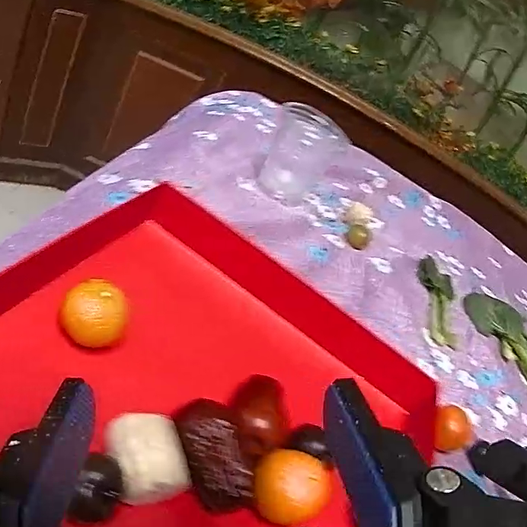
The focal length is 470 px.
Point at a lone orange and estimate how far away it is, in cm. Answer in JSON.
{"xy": [94, 313], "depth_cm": 20.9}
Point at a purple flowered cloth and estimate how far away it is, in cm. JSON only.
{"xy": [372, 285], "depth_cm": 41.1}
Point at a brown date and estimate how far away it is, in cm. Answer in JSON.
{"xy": [216, 456], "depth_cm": 18.0}
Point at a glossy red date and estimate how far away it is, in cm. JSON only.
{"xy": [262, 412], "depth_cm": 20.8}
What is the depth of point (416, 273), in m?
0.48
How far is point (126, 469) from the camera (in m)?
0.16
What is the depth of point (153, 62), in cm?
133.4
